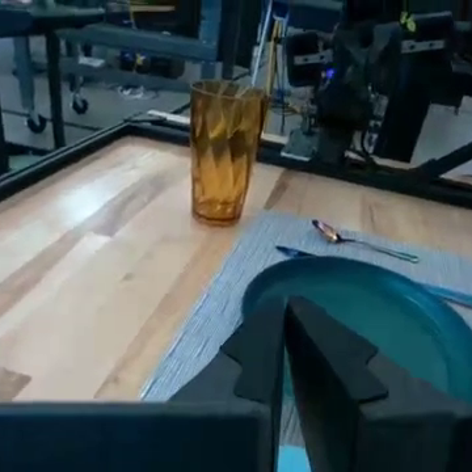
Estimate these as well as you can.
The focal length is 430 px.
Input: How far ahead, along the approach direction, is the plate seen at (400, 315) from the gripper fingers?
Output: roughly 27.5 cm
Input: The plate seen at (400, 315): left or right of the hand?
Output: right
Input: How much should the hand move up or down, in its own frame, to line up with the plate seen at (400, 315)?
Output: 15.8 cm down
